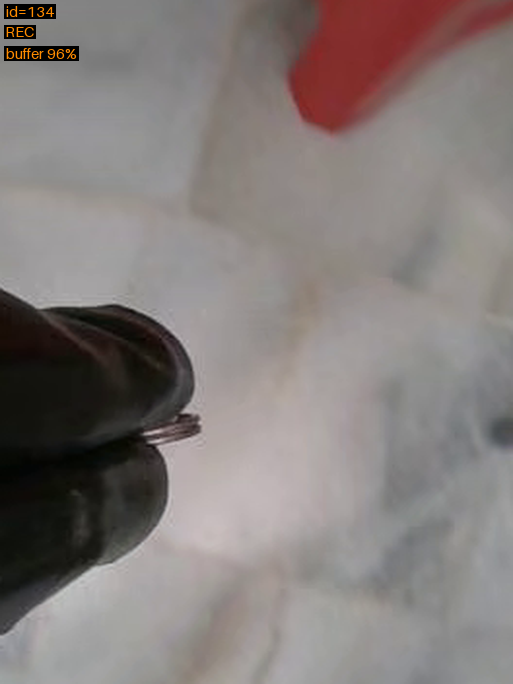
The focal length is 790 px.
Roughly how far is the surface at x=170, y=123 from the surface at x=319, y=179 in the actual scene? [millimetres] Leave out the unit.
132
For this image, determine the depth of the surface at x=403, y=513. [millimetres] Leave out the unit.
694
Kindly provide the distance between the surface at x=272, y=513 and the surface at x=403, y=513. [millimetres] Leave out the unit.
118
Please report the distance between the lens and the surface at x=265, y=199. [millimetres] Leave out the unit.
657
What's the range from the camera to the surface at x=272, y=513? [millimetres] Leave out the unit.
669
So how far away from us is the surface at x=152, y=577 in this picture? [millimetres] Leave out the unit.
650
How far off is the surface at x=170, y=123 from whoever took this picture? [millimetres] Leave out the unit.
640
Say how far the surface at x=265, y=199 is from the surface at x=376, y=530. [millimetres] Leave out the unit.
304
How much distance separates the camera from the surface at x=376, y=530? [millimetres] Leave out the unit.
690
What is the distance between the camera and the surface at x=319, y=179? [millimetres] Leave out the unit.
666
